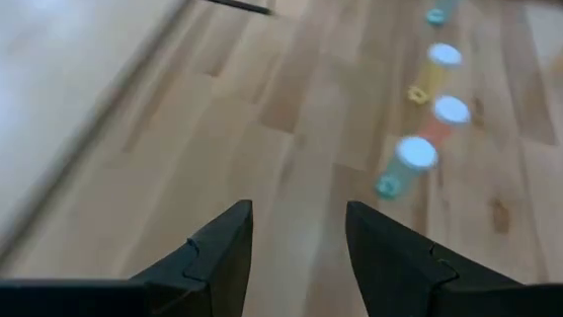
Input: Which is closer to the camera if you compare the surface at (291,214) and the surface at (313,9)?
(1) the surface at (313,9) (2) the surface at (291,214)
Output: 2
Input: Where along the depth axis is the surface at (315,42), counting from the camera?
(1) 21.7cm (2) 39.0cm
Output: 2
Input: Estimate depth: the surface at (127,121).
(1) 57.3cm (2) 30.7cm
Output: 2
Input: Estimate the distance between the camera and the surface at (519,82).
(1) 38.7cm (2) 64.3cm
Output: 1
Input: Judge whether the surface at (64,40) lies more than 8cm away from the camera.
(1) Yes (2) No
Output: 1
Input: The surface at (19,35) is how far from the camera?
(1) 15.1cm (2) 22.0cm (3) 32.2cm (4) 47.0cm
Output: 1
